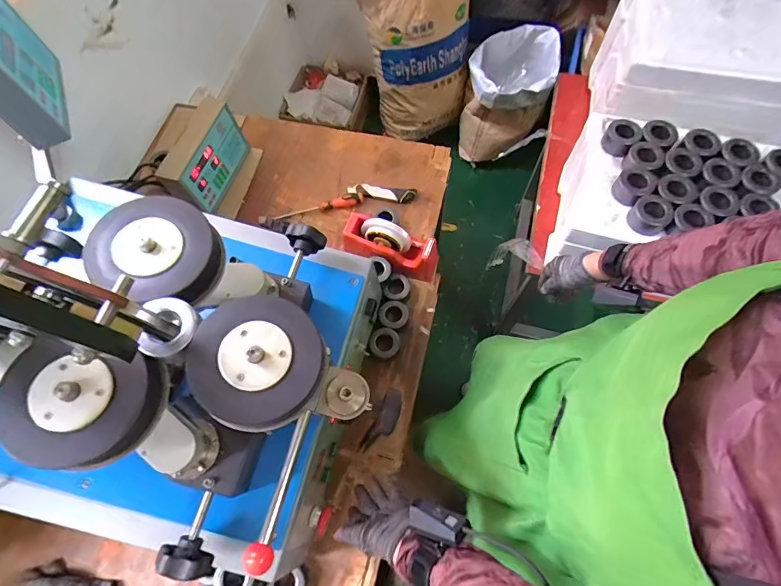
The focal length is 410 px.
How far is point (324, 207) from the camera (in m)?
0.96
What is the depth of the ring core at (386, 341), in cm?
82.7
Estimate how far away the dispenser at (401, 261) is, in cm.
87.7
